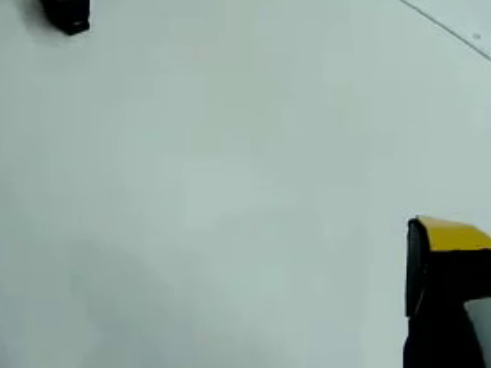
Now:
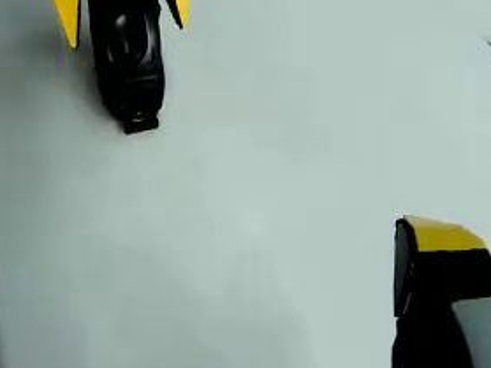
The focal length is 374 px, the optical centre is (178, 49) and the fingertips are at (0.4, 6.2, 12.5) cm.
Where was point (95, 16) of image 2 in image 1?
out of view
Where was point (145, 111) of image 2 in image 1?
[80, 17]
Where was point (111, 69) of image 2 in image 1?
out of view
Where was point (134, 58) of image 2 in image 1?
out of view
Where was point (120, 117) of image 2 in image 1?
[63, 26]
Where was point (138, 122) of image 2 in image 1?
[76, 25]
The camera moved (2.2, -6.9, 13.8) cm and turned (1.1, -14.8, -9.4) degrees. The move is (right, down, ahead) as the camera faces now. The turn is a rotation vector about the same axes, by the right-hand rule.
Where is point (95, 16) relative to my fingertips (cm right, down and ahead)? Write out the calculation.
Match in image 1: out of view, so can't triangulate
Depth ~ 22.6 cm
Right of the camera = (x - centre x) * depth / focal length = (95 - 178) * 22.6 / 374 = -5.0 cm
Down from the camera = (y - centre y) * depth / focal length = (16 - 49) * 22.6 / 374 = -2.0 cm
Offset = (right, down, depth) - fingertips = (-5.0, -2.0, 22.6) - (0.4, 6.2, 12.5) = (-5.4, -8.2, 10.1) cm
If I closed now, would that point be between the fingertips? no
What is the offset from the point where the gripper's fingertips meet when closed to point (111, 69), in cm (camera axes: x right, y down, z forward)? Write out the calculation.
Match in image 1: out of view, so can't triangulate
Depth ~ 23.0 cm
Right of the camera = (x - centre x) * depth / focal length = (111 - 178) * 23.0 / 374 = -4.1 cm
Down from the camera = (y - centre y) * depth / focal length = (69 - 49) * 23.0 / 374 = 1.2 cm
Offset = (right, down, depth) - fingertips = (-4.1, 1.2, 23.0) - (0.4, 6.2, 12.5) = (-4.5, -5.0, 10.5) cm
If I closed now, would that point be between the fingertips? no
